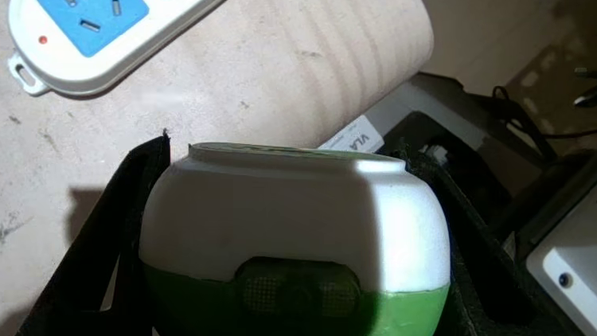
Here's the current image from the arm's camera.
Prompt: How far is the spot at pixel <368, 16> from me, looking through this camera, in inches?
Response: 10.9 in

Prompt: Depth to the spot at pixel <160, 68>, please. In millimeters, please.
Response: 243 mm

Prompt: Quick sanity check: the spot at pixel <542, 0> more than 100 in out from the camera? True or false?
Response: false

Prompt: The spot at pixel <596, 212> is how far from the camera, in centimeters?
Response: 42.2 cm

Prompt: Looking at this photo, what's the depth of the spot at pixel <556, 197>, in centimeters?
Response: 48.7 cm

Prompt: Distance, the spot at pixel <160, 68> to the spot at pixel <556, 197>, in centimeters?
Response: 38.9 cm

